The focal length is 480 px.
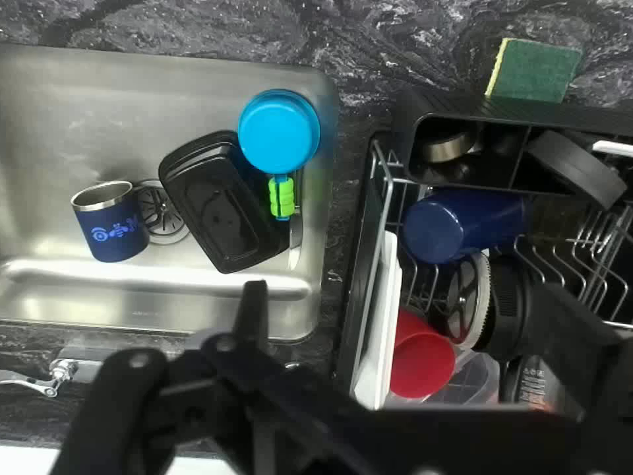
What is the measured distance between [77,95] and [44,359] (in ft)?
1.360

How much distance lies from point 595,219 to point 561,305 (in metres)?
0.464

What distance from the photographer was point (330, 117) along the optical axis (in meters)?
0.663

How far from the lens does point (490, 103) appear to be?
46.3 centimetres

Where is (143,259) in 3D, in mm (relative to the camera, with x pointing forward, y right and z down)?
(797, -286, 37)

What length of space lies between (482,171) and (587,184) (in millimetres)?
96

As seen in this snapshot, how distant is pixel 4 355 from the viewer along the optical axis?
75.9 cm

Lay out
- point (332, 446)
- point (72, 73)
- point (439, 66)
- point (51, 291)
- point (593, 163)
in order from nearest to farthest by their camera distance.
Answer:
point (332, 446)
point (593, 163)
point (439, 66)
point (72, 73)
point (51, 291)

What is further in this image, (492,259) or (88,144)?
(88,144)

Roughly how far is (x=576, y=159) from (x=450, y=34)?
0.222 m

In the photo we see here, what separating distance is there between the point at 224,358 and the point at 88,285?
768 millimetres

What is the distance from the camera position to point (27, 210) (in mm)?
749

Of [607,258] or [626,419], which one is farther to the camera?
[607,258]

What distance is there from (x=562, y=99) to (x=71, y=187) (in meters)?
0.674

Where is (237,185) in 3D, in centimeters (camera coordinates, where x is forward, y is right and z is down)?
(69.3, -11.4, -7.5)

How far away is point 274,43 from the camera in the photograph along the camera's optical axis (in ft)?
1.668

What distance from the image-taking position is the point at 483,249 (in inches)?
18.11

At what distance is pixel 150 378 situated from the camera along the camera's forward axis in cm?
10.1

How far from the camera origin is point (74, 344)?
2.454 ft

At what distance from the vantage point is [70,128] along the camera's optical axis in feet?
2.252

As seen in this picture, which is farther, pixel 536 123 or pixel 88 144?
pixel 88 144

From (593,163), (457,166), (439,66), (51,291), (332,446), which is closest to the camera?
(332,446)

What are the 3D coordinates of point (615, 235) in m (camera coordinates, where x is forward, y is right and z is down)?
(0.535, 0.328, -0.002)
